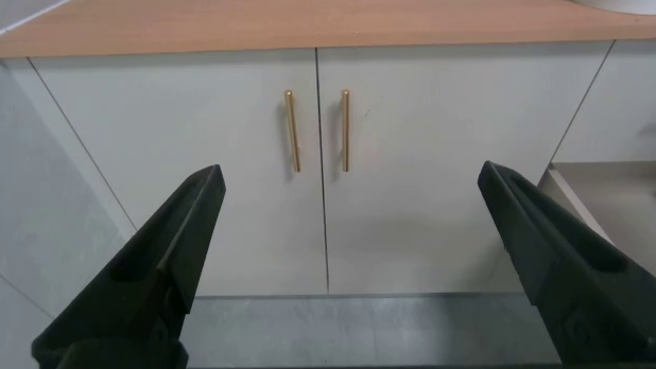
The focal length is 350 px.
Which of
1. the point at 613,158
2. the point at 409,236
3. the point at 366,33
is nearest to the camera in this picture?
the point at 366,33

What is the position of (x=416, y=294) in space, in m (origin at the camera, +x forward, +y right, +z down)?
(0.996, 0.257, 0.318)

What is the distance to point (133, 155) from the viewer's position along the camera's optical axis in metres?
0.661

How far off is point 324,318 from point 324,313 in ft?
0.048

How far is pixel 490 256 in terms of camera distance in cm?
81.3

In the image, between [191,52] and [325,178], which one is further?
[325,178]

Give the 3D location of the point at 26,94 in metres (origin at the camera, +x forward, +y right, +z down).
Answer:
(0.580, -0.508, -0.151)

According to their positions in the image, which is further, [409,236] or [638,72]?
[409,236]

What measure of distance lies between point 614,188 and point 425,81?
540 millimetres

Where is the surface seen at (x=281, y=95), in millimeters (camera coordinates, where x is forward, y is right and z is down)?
(564, -75, -144)

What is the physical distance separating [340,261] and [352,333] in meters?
0.217

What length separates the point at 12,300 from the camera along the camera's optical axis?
22.59 inches

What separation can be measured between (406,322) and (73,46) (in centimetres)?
94.0

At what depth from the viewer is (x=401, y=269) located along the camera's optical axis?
894 millimetres

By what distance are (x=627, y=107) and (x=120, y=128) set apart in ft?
2.775

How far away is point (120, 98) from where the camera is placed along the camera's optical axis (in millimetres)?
577

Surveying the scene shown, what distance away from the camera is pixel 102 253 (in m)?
0.774

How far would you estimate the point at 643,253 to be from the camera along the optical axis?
0.657 m

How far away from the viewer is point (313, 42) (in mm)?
476

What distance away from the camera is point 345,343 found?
36.06 inches

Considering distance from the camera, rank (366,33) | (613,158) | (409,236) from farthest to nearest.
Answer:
(409,236) > (613,158) > (366,33)

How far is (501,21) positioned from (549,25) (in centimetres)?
5.8

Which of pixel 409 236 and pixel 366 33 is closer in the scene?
pixel 366 33
